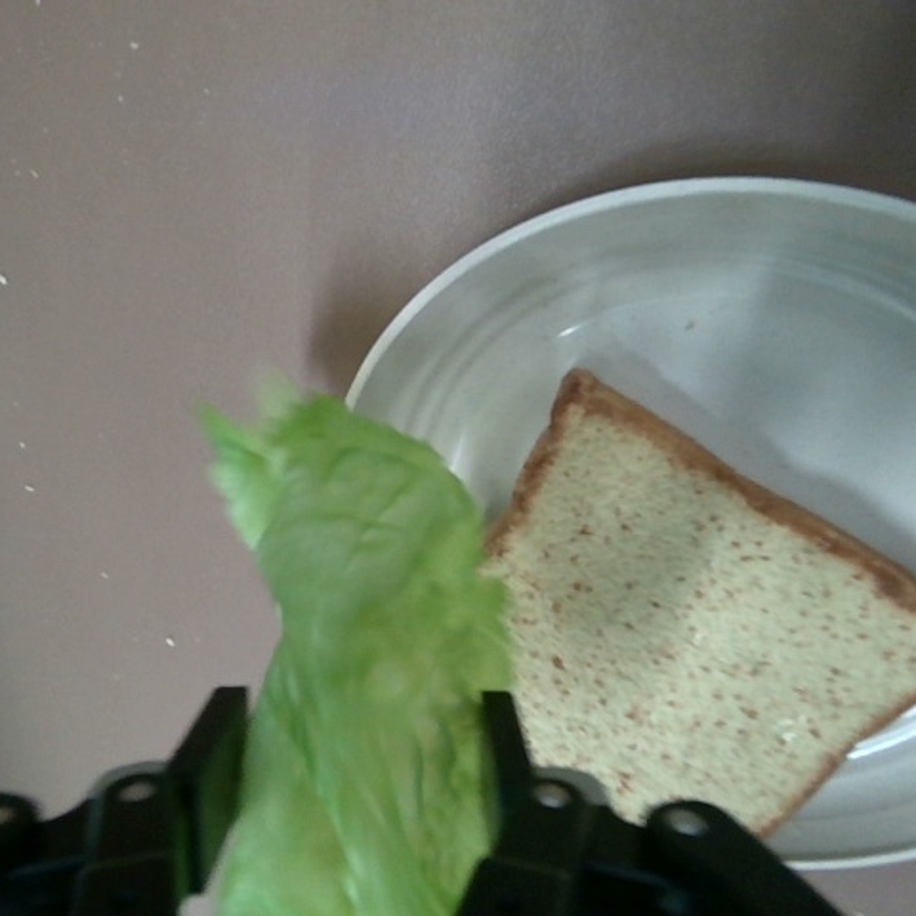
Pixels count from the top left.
tool tip to the lettuce, distance please
In cm, please. Leave out the unit.
3.5
